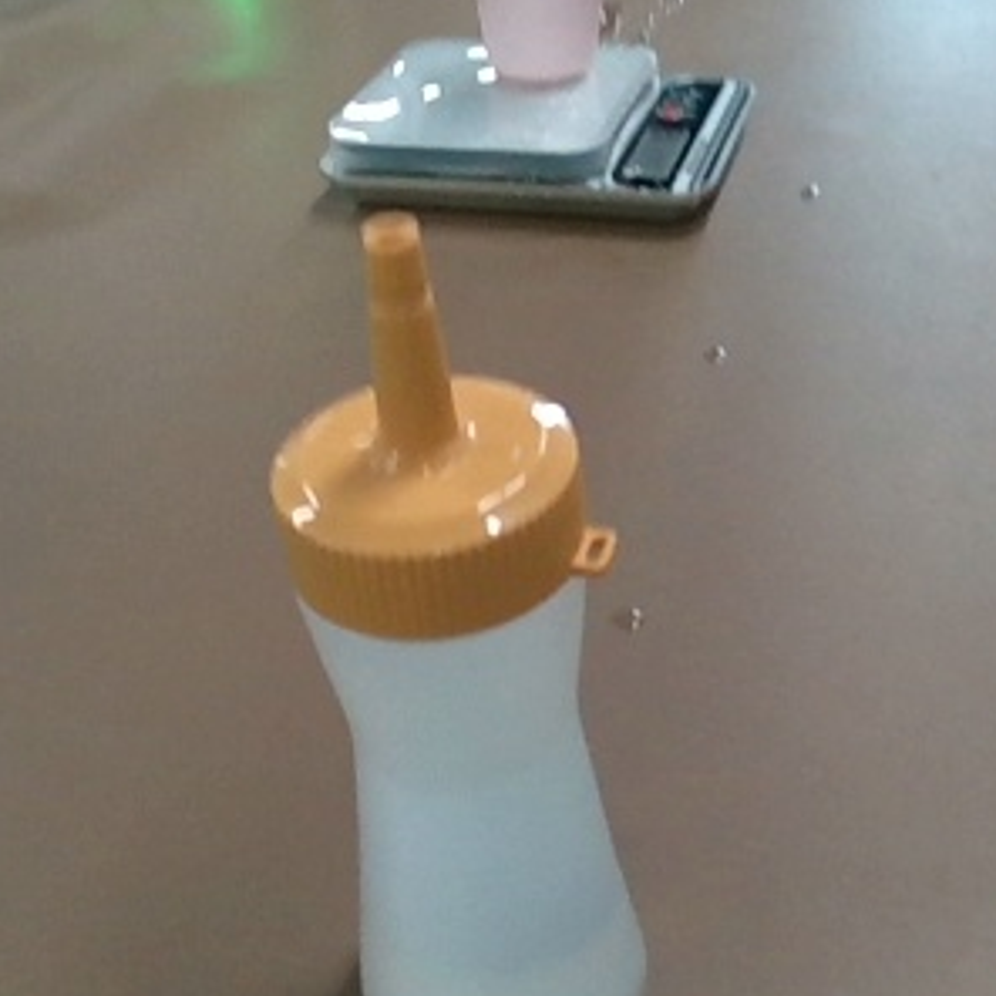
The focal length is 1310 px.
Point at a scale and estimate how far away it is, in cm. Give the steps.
Position in the image: (627, 143)
Edge pixels: (341, 113), (737, 138)
Size in the image = sqrt((737 - 341)**2 + (138 - 113)**2) = 397 px
Actual size ~ 20.3 cm
Distance = focal length * actual size / size in the image = 1310 * 20.3 / 397 = 67.0 cm
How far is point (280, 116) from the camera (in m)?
0.777
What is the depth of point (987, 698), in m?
0.386
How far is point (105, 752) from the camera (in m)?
0.398
